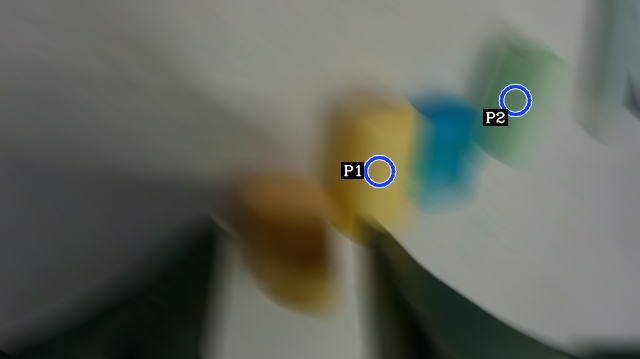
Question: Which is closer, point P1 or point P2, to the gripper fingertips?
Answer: point P1

